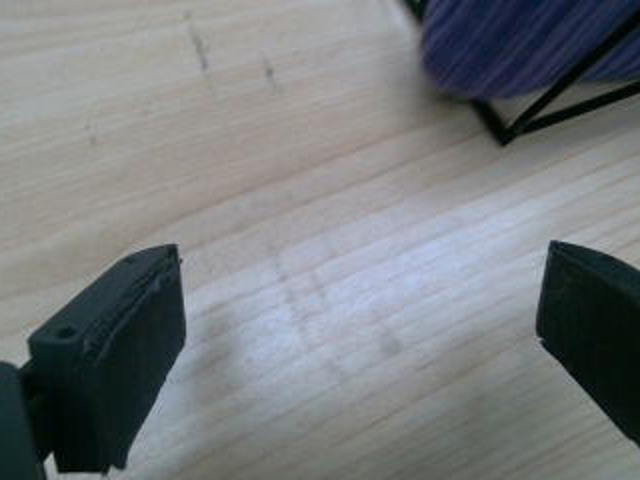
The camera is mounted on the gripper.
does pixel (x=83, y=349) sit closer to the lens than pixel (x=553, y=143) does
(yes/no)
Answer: yes
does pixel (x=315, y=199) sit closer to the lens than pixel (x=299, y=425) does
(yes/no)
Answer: no
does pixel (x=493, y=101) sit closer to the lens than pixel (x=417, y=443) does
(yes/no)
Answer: no
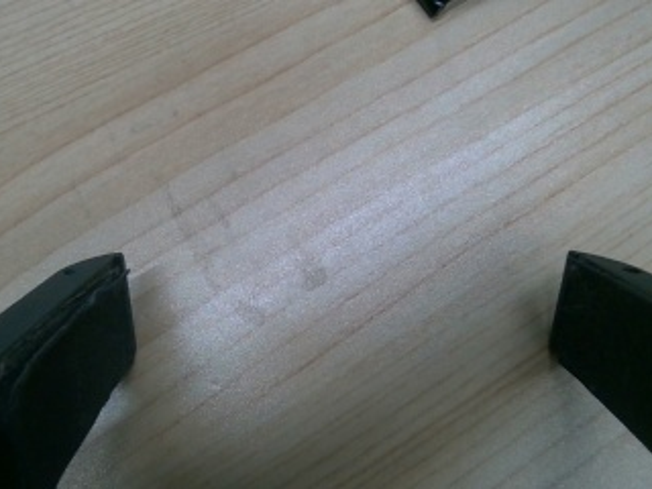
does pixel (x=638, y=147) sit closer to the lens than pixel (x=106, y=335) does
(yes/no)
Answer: no
